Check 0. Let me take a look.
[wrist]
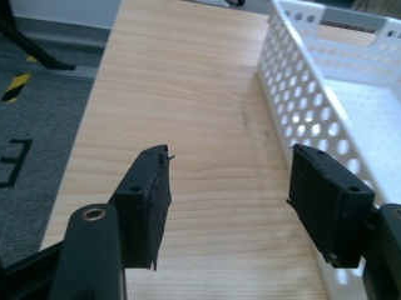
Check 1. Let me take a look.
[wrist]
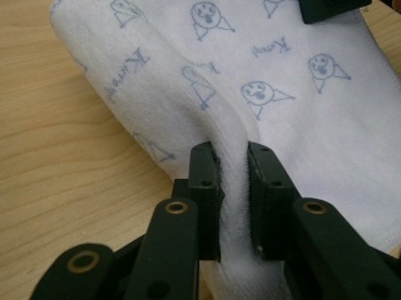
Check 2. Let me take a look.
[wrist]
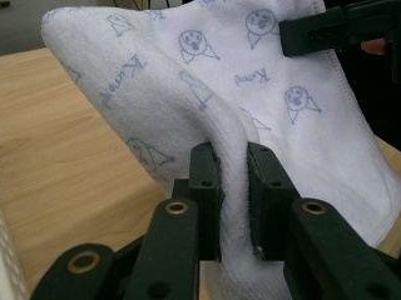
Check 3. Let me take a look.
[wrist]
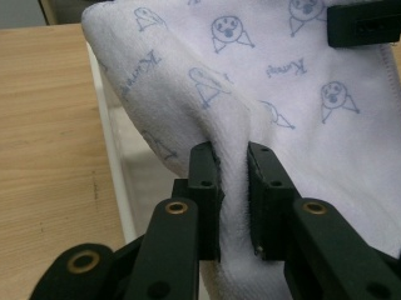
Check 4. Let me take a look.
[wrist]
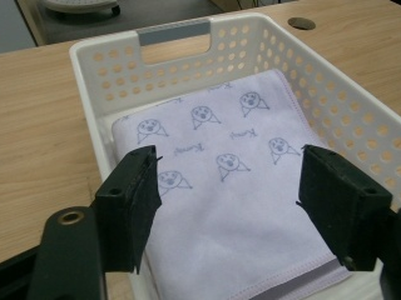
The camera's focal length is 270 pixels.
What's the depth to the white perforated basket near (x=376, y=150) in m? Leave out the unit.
0.218
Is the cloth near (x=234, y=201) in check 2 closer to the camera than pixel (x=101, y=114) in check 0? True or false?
true
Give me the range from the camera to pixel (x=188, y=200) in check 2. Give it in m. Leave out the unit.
0.074
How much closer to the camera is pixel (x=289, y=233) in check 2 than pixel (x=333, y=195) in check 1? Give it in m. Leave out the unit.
0.060
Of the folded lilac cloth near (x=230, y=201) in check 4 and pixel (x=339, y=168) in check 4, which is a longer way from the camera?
folded lilac cloth near (x=230, y=201) in check 4
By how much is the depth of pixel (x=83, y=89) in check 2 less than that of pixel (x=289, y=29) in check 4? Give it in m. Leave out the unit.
0.332
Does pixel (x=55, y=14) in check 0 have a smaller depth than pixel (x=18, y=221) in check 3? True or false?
false
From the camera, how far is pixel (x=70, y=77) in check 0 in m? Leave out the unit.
1.160
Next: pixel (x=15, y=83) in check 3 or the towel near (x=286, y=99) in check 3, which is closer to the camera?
towel near (x=286, y=99) in check 3
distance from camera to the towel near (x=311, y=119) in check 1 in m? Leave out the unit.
0.156
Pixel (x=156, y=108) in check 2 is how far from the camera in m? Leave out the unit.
0.111
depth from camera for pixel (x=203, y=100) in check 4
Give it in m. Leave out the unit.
0.271
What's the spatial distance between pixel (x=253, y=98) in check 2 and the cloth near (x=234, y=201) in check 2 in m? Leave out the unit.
0.099
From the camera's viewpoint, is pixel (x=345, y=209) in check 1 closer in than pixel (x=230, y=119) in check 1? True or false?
false
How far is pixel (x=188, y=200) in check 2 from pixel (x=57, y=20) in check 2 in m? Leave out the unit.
0.114
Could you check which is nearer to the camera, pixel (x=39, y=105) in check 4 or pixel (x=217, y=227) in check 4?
pixel (x=217, y=227) in check 4
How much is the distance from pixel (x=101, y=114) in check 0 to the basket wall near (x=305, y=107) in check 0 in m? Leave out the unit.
0.171
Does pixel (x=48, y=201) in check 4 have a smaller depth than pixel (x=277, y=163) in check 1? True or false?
false
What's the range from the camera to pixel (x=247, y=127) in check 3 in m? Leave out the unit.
0.108
